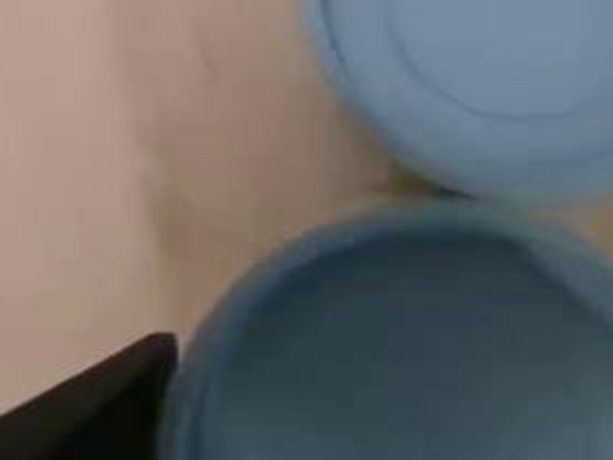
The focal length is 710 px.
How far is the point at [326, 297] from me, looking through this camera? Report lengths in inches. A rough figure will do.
About 3 inches
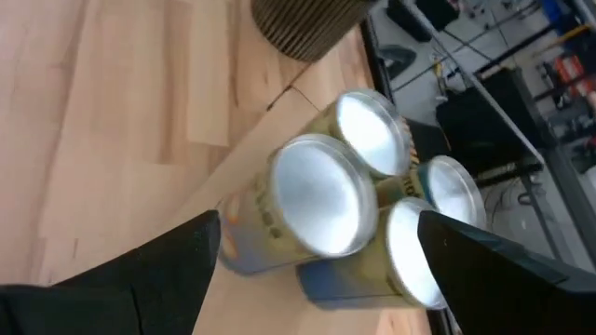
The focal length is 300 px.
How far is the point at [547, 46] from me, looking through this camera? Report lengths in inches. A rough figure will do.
About 95 inches
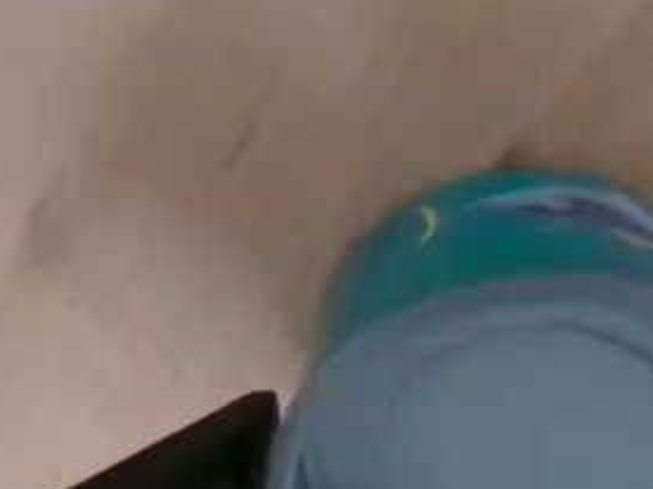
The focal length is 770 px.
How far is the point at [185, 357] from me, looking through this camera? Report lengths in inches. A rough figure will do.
About 5 inches
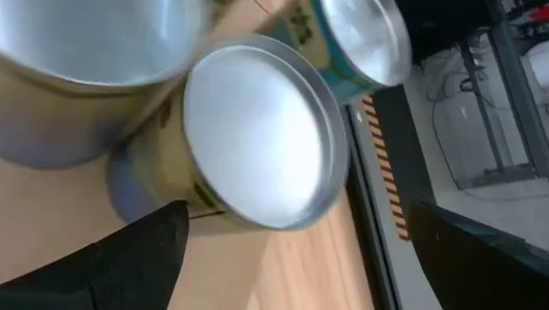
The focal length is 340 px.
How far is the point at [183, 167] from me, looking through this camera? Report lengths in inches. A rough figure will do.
About 4 inches
